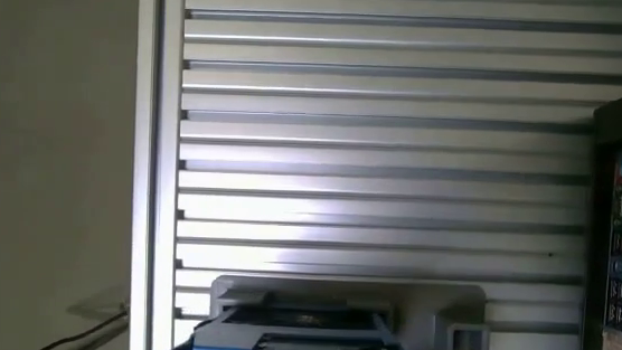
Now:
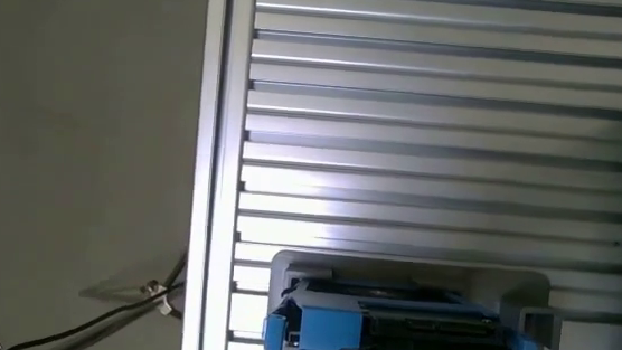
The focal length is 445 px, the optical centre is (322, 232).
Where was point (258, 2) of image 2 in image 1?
[187, 34]
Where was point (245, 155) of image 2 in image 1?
[181, 184]
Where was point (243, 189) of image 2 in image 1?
[182, 217]
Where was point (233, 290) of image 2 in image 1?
[176, 316]
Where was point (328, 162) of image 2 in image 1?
[262, 187]
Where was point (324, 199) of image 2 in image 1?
[261, 223]
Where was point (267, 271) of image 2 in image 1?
[208, 296]
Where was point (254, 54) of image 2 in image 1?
[185, 84]
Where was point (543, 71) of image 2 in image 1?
[470, 87]
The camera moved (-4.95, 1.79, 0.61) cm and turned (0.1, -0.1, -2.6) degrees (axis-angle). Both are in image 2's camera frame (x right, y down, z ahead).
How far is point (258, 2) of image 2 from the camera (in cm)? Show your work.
Match in image 1: (187, 34)
Lens distortion: small
With the camera's turn undone = (187, 34) rotated by (-0.1, 0.1, 2.6) degrees = (197, 29)
Shift in x = 197 − 258 = -61 px
Pixels from centre = 197 − 322 = -125 px
Depth = (focal length × move right − pixels from centre × move ahead) / shift = (445 × (-4.95) − (-125) × 0.61) / (-61) = (-2202.75 − (-76.25)) / (-61) = -2126.5 / (-61) = 34.9 cm
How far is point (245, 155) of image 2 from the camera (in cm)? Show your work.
Match in image 1: (181, 184)
Lens distortion: small
With the camera's turn undone = (181, 184) rotated by (-0.1, 0.1, 2.6) degrees = (184, 178)
Shift in x = 184 − 245 = -61 px
Pixels from centre = 184 − 322 = -138 px
Depth = (focal length × move right − pixels from centre × move ahead) / shift = (445 × (-4.95) − (-138) × 0.61) / (-61) = (-2202.75 − (-84.18)) / (-61) = -2118.57 / (-61) = 34.7 cm
